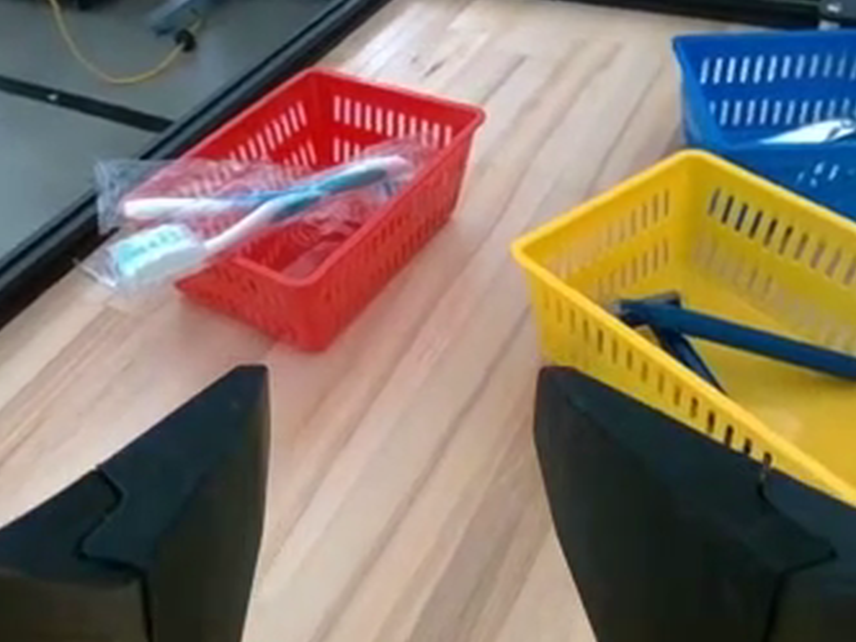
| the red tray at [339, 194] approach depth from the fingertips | 0.283 m |
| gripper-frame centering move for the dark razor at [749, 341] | right 0.153 m, down 0.084 m |
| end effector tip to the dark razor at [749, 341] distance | 0.267 m |
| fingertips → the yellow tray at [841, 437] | 0.275 m |
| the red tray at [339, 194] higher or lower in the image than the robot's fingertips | higher |
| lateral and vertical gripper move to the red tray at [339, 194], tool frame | left 0.008 m, down 0.047 m |
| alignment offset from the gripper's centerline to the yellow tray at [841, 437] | right 0.181 m, down 0.111 m |
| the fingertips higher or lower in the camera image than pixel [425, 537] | higher |
